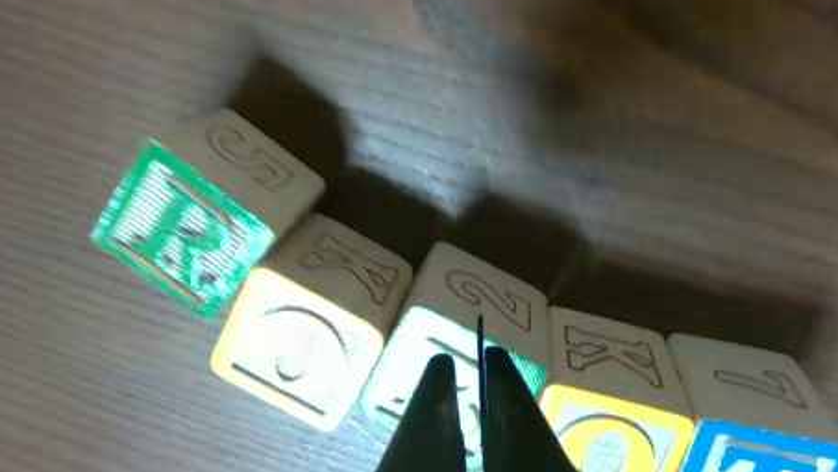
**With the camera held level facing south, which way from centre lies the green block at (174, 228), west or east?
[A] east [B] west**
[A] east

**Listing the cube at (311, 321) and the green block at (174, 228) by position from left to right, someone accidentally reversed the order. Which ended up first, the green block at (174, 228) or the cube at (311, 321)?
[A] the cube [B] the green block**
[A] the cube

